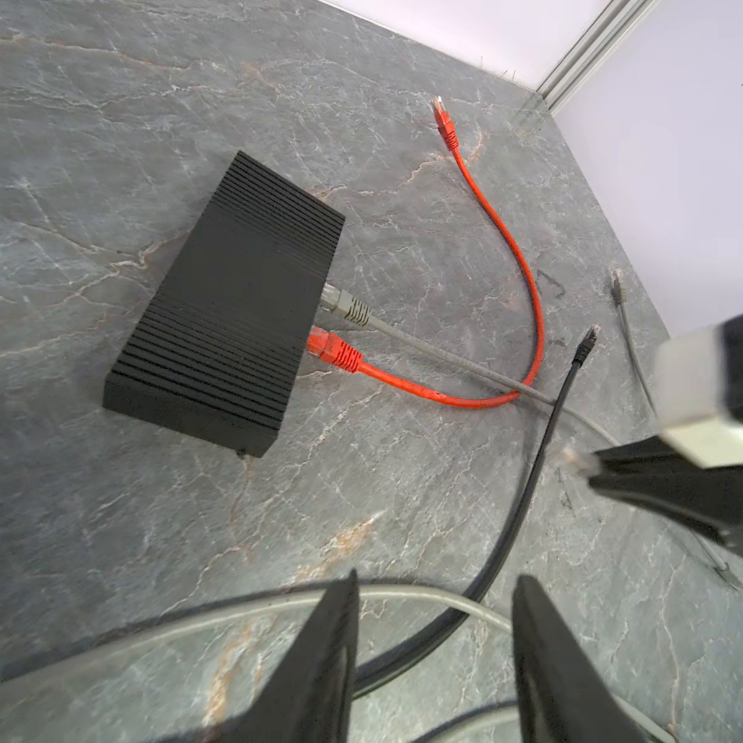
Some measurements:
<question>Range to the red plug @ x=443, y=119? Use cm.</question>
<answer>approx. 40.6 centimeters</answer>
<question>Length of the black ribbed switch (longest side)? Use cm.</question>
<answer>approx. 14.0 centimeters</answer>
